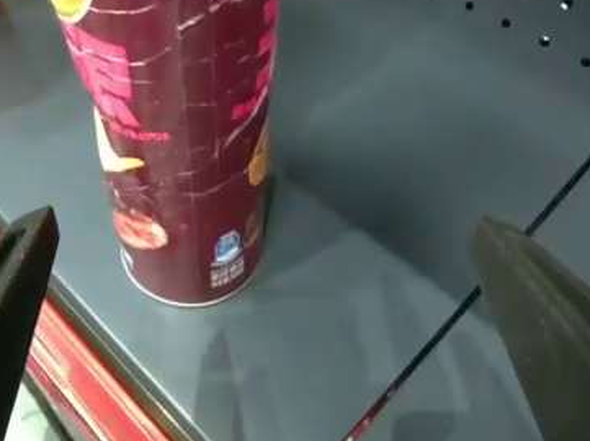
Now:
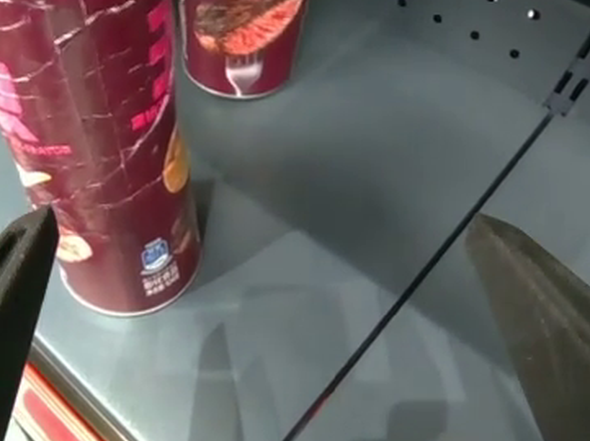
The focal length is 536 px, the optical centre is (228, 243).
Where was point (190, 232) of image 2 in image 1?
[259, 227]
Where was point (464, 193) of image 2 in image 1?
[529, 202]
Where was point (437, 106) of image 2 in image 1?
[501, 113]
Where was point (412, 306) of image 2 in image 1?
[473, 312]
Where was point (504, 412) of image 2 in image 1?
hidden
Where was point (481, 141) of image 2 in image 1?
[546, 150]
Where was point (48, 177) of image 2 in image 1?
[141, 163]
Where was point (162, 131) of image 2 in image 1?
[256, 123]
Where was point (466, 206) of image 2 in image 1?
[530, 215]
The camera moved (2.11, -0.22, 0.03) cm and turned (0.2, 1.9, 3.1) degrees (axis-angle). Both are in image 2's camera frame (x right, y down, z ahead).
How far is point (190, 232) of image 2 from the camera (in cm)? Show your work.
Same point in image 1: (259, 227)
Lens distortion: small
Without the rotation = (259, 227) rotated by (-0.2, -1.9, -3.1) degrees = (240, 228)
Shift in x = 240 - 190 = 50 px
Pixels from centre = 240 - 228 = 12 px
Depth = (focal length * move right - pixels from centre * move ahead) / shift = (536 * 2.11 - 12 * 0.03) / 50 = (1130.96 - 0.36) / 50 = 1130.6 / 50 = 22.6 cm
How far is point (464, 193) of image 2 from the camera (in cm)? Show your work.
Same point in image 1: (529, 202)
Lens distortion: small
Without the rotation = (529, 202) rotated by (-0.2, -1.9, -3.1) degrees = (503, 189)
Shift in x = 503 - 464 = 39 px
Pixels from centre = 503 - 228 = 275 px
Depth = (focal length * move right - pixels from centre * move ahead) / shift = (536 * 2.11 - 275 * 0.03) / 39 = (1130.96 - 8.25) / 39 = 1122.71 / 39 = 28.8 cm
